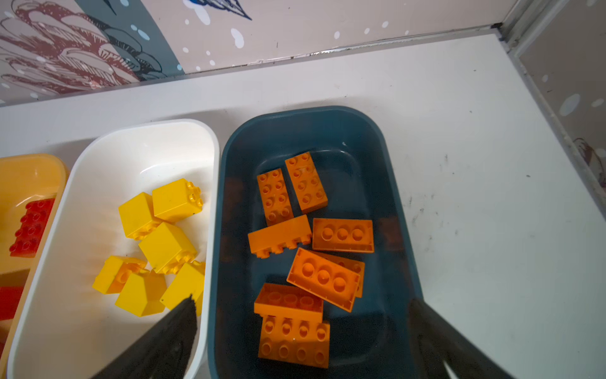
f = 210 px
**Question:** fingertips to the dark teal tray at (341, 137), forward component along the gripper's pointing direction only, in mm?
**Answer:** roughly 188 mm

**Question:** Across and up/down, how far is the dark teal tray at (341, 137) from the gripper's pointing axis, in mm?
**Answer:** right by 46 mm / up by 25 mm

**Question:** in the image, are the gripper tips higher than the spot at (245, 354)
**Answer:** yes

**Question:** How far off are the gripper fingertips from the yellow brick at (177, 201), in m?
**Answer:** roughly 0.202 m

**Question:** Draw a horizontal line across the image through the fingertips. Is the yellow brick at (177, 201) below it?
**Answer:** no

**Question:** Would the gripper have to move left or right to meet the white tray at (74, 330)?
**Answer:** left

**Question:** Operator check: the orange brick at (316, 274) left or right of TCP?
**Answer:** right

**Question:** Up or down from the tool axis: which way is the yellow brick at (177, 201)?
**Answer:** down

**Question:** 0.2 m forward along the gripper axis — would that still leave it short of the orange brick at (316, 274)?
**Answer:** no

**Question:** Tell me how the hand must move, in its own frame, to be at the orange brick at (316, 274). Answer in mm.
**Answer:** right by 13 mm / down by 72 mm / forward by 85 mm

